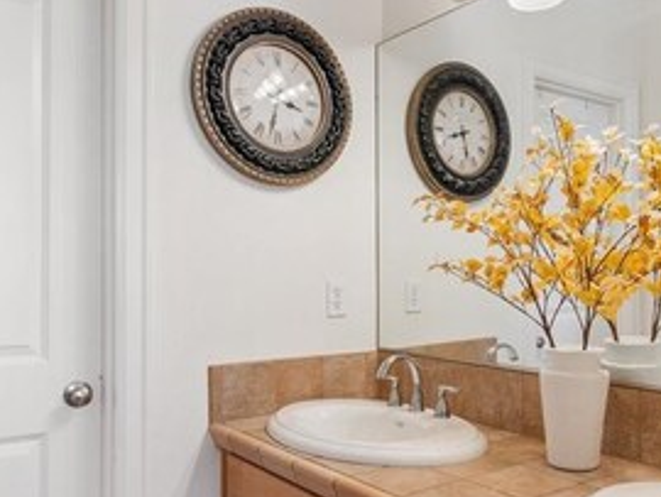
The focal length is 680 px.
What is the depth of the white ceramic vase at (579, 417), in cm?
137.3
